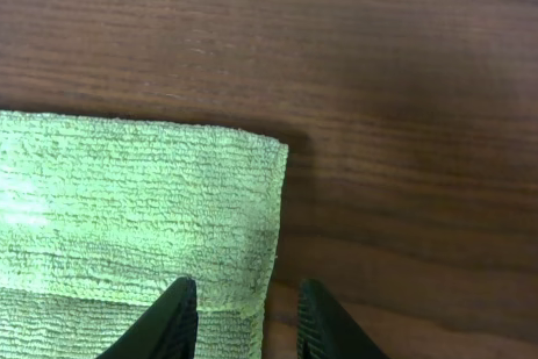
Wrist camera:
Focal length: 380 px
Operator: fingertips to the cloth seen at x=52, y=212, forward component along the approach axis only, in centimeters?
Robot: about 4.9 centimeters
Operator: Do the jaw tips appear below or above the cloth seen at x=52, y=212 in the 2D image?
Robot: below
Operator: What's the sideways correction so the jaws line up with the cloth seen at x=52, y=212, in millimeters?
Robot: left 73 millimeters
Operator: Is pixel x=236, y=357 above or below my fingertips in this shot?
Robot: below
